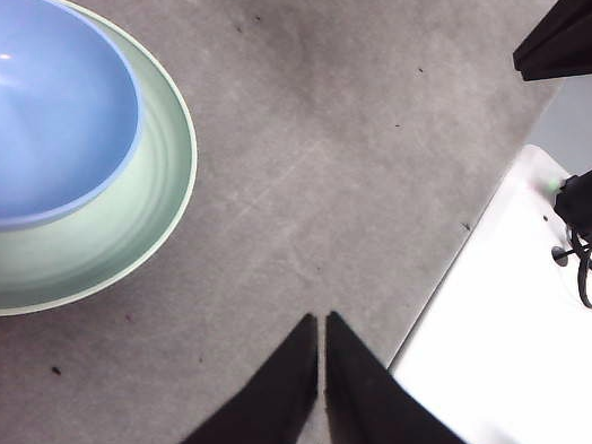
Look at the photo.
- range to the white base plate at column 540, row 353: 0.412 metres
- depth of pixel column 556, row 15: 0.185 metres
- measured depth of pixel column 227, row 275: 0.331 metres
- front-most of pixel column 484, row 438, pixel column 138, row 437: pixel column 138, row 437
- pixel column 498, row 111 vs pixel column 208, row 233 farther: pixel column 498, row 111
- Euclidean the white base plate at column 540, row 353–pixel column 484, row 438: 0.095 metres
